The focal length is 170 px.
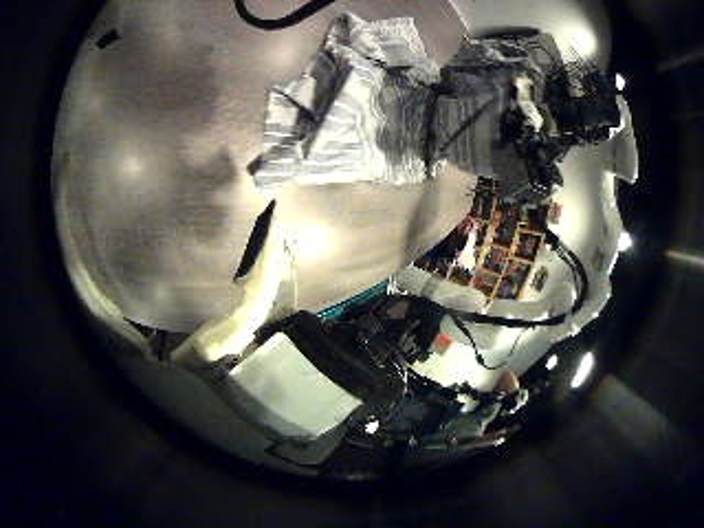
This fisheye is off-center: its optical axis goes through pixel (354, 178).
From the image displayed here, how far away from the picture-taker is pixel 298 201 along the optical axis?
0.696ft

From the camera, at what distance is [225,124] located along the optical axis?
0.14 m

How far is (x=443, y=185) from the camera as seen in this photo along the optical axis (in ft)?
1.63

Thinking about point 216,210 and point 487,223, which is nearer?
point 216,210

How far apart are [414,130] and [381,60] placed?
14.9 cm

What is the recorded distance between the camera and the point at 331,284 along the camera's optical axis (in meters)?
0.27

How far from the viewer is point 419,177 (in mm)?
341

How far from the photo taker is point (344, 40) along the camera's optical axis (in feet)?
0.66

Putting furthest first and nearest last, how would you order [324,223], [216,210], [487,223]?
[487,223], [324,223], [216,210]

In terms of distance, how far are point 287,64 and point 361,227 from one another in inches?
10.92

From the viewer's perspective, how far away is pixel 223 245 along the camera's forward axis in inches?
6.10

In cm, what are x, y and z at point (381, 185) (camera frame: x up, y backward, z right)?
(-1.5, -31.1, 5.1)

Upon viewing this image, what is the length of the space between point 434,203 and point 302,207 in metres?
0.41

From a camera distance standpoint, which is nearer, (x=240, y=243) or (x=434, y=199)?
(x=240, y=243)

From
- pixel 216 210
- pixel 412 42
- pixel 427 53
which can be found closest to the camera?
pixel 216 210

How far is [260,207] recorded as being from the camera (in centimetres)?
18.1

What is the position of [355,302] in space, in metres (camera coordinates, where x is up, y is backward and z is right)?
(-0.392, -0.447, 0.002)

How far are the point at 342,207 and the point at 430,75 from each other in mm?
345

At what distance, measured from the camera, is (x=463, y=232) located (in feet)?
5.08

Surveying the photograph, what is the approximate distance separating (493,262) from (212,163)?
9.432 ft

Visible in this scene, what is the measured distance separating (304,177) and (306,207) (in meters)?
0.06

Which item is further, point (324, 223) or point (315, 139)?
point (324, 223)

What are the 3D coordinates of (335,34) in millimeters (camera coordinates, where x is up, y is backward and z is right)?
(208, -191, -28)
